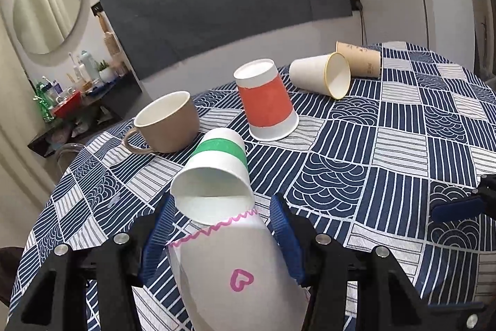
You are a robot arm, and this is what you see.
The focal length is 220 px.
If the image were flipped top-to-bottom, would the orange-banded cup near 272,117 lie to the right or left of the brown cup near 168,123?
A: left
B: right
B
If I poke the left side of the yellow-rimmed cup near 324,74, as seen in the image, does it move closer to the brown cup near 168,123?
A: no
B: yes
A
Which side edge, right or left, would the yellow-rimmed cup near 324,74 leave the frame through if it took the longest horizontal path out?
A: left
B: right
A
